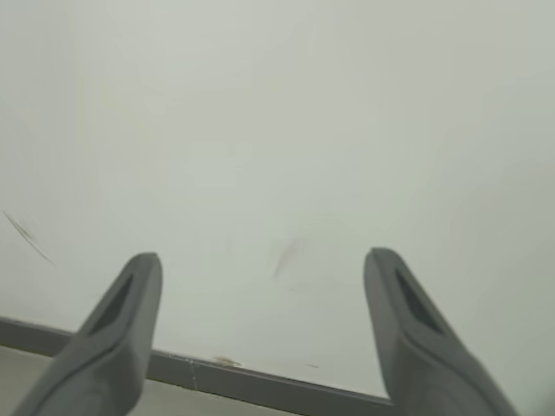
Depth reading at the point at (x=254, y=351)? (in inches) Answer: 18.9in
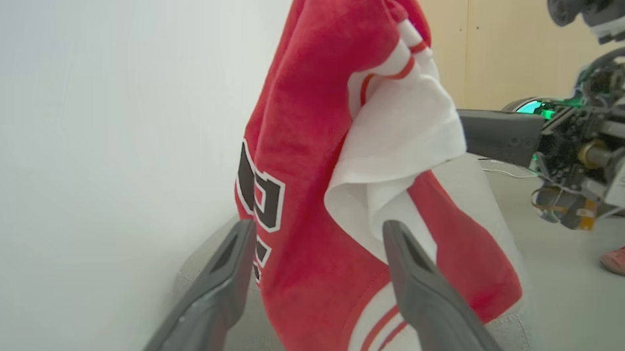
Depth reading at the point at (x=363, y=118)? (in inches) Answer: 5.2in
